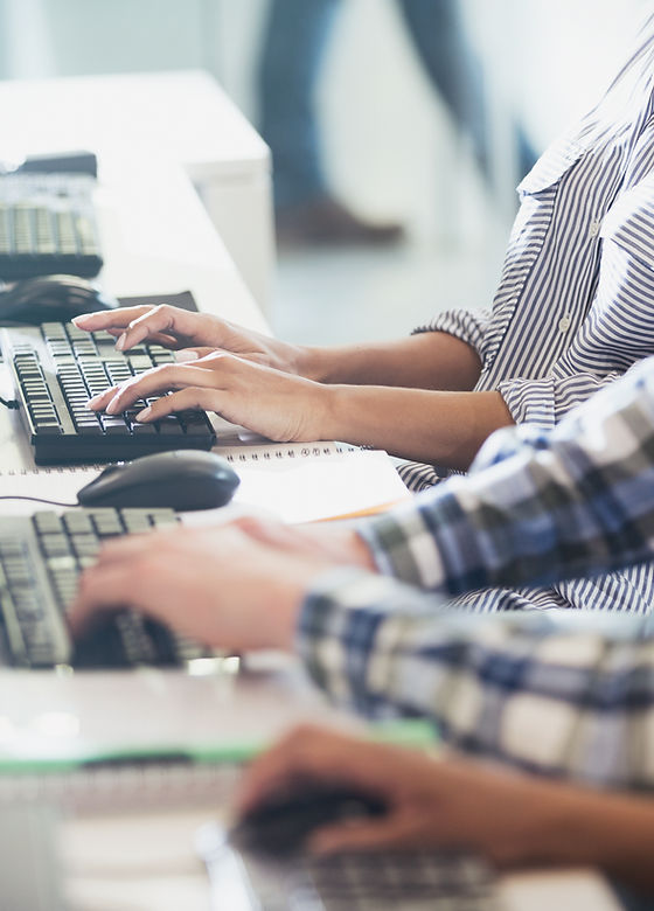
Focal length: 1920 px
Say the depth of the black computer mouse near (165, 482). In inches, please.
53.4 inches
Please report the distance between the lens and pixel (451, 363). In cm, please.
184.5 centimeters
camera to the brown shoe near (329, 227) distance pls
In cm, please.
380.9 centimeters
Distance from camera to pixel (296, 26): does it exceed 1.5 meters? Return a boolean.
True
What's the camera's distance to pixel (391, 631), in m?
1.124 meters
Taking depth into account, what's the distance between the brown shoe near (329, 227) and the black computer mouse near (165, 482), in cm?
250.1 centimeters
